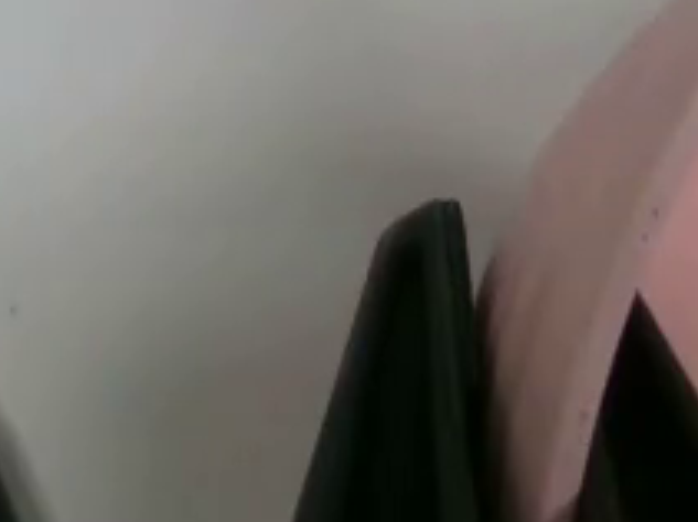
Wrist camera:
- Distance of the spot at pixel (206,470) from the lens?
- 0.197 meters
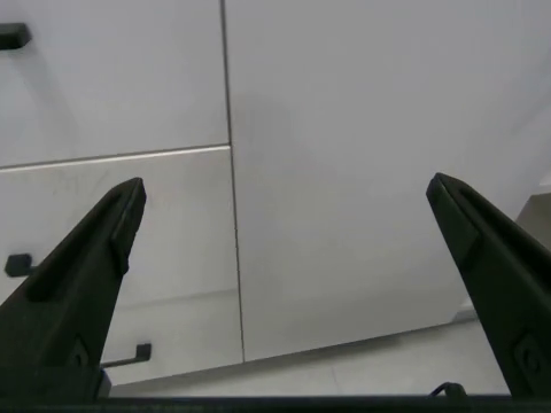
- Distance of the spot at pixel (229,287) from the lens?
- 0.494 meters
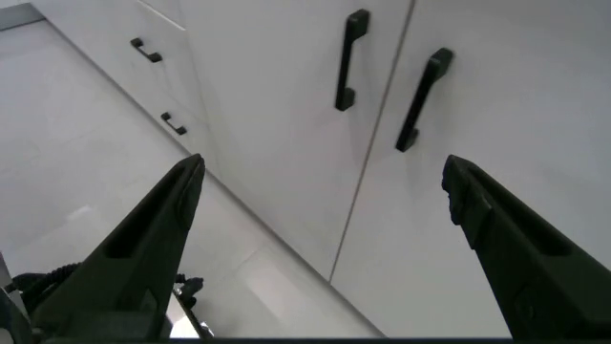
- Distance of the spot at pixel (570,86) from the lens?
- 0.196 meters
